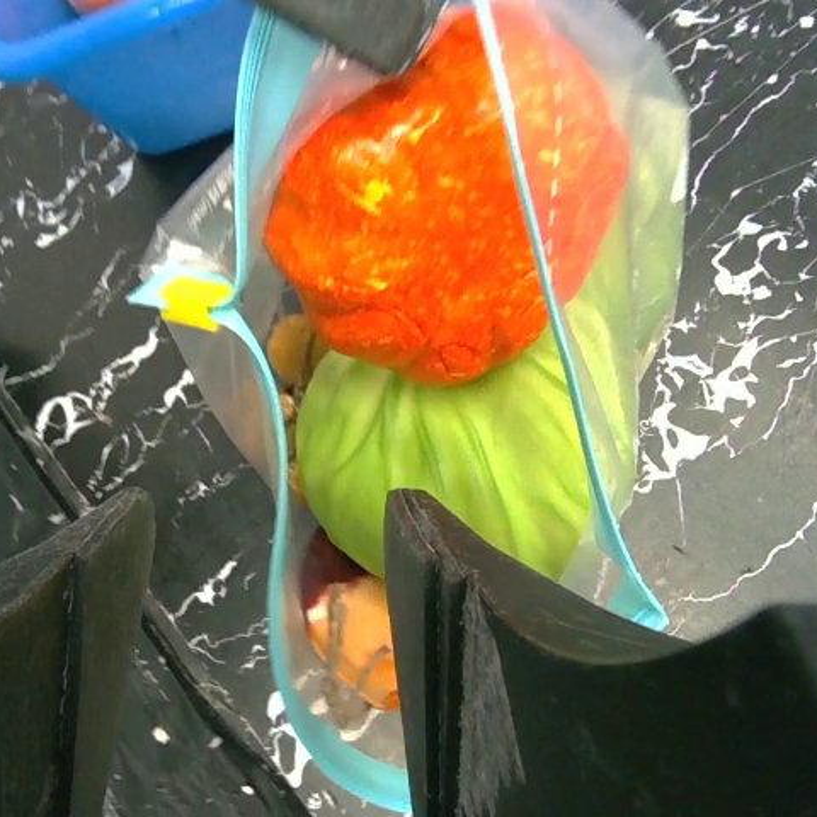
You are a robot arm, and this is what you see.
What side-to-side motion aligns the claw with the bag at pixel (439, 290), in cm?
3.5 centimeters right.
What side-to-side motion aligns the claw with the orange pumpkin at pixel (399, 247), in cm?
2.6 centimeters right.
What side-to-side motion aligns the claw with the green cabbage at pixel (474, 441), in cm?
4.8 centimeters right.
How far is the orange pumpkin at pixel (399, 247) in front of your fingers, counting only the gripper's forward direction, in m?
About 0.031 meters.
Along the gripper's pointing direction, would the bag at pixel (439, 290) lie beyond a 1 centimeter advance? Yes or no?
Yes.
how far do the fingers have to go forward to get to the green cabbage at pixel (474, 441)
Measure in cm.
About 2.3 centimeters.
